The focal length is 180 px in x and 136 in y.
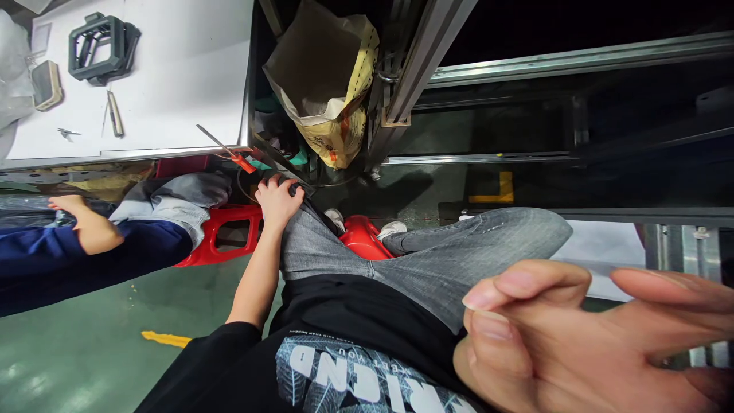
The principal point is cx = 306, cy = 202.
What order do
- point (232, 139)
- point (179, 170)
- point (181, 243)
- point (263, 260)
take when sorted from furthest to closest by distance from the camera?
point (179, 170) > point (181, 243) > point (263, 260) > point (232, 139)

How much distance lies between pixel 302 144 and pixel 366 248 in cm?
64.0

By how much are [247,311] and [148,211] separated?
63.9 cm

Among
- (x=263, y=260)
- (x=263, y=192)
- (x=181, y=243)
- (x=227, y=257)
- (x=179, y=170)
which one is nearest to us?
(x=263, y=260)

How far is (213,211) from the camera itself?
962 millimetres

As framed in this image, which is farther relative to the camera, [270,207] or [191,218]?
[191,218]

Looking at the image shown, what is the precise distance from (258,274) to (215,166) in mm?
1075

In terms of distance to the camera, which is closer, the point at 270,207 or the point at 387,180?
the point at 270,207

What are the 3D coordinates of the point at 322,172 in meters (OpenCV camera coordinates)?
(0.091, -0.233, 1.048)

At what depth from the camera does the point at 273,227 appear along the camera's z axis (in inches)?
15.04

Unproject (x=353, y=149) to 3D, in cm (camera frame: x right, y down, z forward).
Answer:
(22.7, -34.0, 88.0)

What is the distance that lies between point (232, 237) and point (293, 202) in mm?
1007

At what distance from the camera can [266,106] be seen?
2.806 ft

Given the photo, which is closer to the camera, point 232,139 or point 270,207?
point 232,139

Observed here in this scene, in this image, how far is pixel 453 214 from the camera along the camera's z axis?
93.5 centimetres

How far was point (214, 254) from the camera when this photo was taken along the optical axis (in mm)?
789

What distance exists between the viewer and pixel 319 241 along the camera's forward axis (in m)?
0.418

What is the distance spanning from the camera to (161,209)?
24.20 inches

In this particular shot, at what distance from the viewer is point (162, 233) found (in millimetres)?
569

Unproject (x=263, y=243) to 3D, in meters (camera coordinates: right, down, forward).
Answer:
(-0.090, 0.114, 0.378)

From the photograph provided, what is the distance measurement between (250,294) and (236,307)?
0.105 feet

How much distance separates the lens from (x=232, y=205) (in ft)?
3.518

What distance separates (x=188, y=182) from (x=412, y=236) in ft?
2.673
